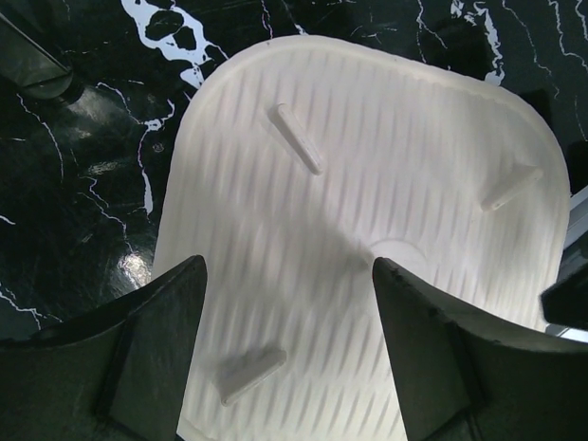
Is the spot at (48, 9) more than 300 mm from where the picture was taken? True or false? False.
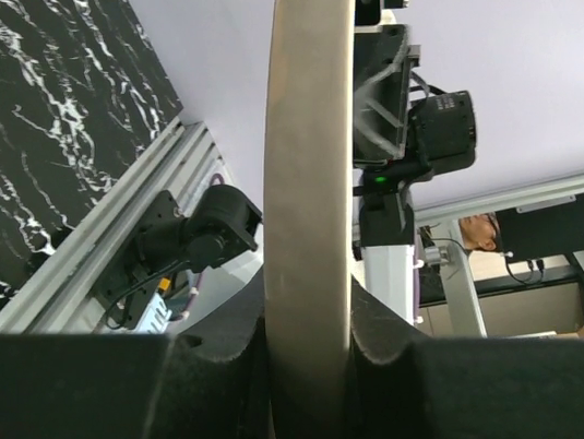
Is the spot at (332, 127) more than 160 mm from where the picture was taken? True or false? False.
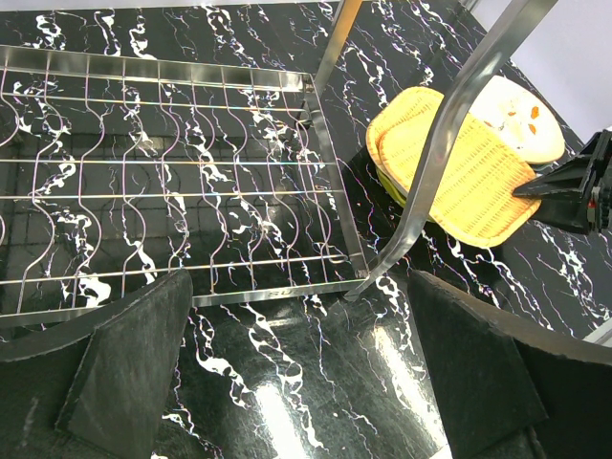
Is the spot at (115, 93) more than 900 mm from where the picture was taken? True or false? False.
